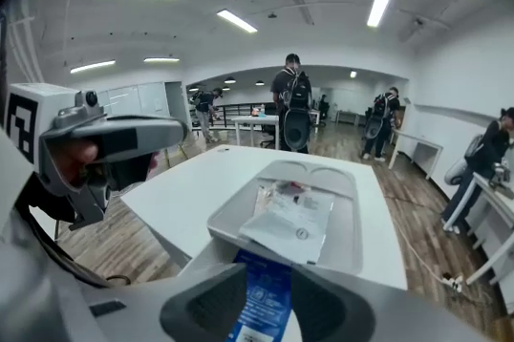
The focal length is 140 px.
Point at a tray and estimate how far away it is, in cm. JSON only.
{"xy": [345, 231], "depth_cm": 16.8}
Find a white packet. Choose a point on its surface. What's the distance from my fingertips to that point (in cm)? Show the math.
Where the fingertips would meet: pixel (261, 261), depth ≈ 10.7 cm
White packet: pixel (291, 224), depth ≈ 16.6 cm
Ahead = object depth - fingertip depth = 16.6 - 10.7 = 5.9 cm
Right of the fingertips ≈ 3.2 cm
Down from the fingertips ≈ -1.7 cm
Straight-line distance = √(ahead² + right² + down²) = √(5.9² + 3.2² + (-1.7)²) = 6.9 cm
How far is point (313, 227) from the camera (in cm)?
16.3
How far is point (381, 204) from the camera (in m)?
0.34
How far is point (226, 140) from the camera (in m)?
3.83
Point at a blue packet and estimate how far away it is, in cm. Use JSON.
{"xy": [263, 305], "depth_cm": 15.1}
